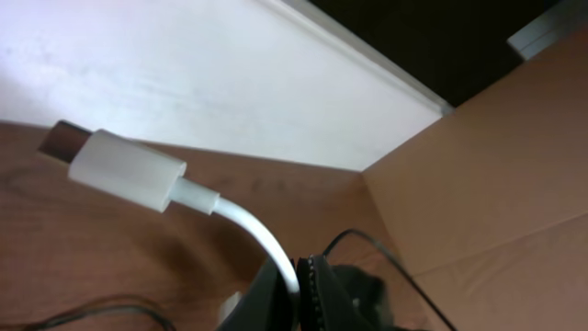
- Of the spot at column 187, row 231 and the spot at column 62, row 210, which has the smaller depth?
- the spot at column 62, row 210
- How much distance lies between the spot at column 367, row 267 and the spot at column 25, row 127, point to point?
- 0.840 meters
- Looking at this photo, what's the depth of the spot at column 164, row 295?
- 0.471 meters
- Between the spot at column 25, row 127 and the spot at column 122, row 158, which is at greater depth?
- the spot at column 25, row 127
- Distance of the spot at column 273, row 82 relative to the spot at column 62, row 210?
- 0.398 meters
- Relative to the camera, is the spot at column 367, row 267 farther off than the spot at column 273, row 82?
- yes
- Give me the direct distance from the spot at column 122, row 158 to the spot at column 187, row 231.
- 0.523 meters
